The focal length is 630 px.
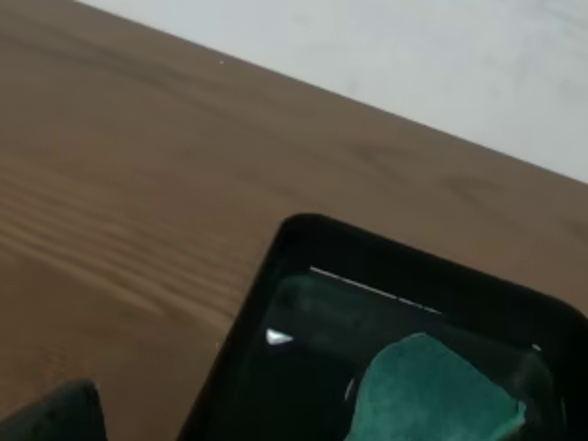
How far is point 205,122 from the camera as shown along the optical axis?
500 millimetres

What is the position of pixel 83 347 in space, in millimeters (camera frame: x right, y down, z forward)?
(-96, 58, 301)

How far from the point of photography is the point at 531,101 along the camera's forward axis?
569 mm

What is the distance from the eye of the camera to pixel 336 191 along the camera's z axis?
467 mm

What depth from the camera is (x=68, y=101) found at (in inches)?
18.74

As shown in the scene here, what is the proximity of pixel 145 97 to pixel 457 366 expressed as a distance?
0.334 meters

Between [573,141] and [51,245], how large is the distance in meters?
0.469

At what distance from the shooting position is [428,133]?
593 mm

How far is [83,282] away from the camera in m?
0.335

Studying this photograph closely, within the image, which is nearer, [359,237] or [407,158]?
[359,237]

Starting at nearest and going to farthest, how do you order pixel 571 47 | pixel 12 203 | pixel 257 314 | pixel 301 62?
1. pixel 257 314
2. pixel 12 203
3. pixel 571 47
4. pixel 301 62

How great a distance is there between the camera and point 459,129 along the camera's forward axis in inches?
23.70

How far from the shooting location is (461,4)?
541 mm

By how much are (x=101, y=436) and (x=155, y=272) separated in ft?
0.841

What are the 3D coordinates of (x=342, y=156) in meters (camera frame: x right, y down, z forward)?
(0.041, -0.053, 0.514)

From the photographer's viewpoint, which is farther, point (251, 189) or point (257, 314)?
point (251, 189)

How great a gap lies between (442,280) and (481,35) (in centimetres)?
29.4

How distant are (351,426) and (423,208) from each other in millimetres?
241

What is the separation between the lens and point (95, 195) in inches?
15.56

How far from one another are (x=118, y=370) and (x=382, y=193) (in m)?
0.256

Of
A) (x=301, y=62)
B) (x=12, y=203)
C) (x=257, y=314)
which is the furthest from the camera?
(x=301, y=62)

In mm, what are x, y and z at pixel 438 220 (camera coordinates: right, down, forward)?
(112, 0, 473)

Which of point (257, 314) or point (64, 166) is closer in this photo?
point (257, 314)
